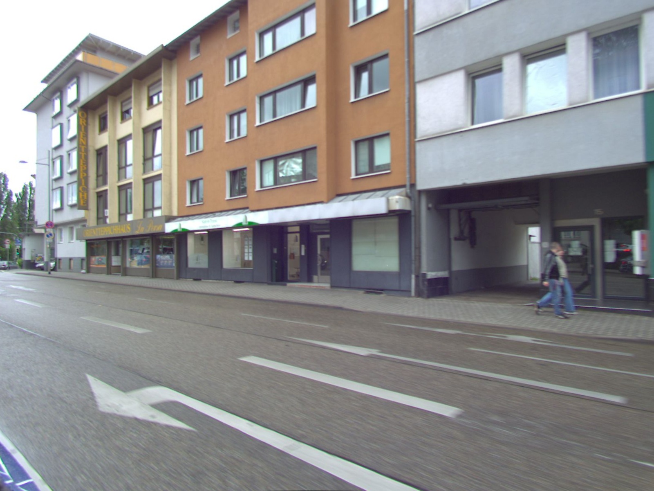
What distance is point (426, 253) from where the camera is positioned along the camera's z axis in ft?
43.4

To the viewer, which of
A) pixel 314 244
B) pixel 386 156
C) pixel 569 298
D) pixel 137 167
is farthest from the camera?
pixel 137 167

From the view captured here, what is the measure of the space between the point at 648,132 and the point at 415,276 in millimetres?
6838

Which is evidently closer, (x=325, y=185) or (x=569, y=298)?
(x=569, y=298)

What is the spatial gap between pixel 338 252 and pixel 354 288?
1.46 metres

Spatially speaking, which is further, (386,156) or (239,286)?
(239,286)

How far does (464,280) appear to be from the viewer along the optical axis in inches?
608

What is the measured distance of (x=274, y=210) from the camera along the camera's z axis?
16.9 metres

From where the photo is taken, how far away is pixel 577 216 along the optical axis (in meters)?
12.1

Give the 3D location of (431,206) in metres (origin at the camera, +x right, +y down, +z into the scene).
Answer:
(3.34, -1.24, 13.22)

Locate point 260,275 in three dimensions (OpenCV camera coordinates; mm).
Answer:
(-2999, 1344, 18412)

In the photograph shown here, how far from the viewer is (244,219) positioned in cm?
1758

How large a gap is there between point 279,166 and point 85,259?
23.5m

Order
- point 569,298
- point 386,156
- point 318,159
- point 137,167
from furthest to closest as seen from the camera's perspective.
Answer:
point 137,167
point 318,159
point 386,156
point 569,298

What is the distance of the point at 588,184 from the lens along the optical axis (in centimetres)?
1198

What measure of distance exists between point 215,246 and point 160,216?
14.2 ft

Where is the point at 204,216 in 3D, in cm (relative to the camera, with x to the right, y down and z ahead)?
(-625, -143, 2066)

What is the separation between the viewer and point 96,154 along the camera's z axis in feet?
103

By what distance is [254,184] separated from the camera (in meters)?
17.7

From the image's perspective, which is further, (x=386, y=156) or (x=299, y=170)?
(x=299, y=170)

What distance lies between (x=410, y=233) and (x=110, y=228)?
21.9 meters

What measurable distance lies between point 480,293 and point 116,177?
25.5m

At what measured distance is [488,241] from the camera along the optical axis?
689 inches
